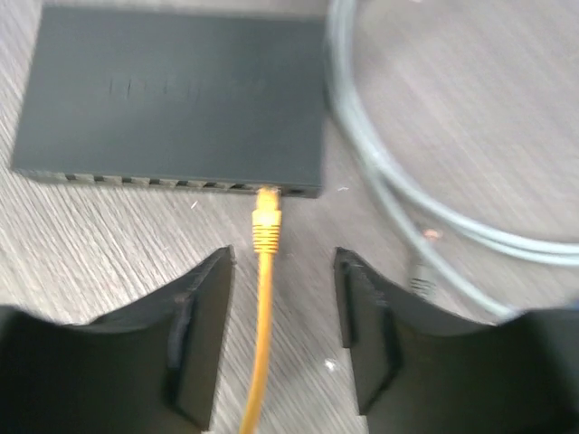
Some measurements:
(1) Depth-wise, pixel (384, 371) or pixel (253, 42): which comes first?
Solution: Pixel (384, 371)
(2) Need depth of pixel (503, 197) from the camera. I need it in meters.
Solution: Approx. 0.207 meters
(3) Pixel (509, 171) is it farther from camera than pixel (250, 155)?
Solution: Yes
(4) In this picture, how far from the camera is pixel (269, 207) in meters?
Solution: Approx. 0.184 meters
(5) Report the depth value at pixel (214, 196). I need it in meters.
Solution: Approx. 0.201 meters
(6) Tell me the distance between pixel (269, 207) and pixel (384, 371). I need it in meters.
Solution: Approx. 0.118 meters
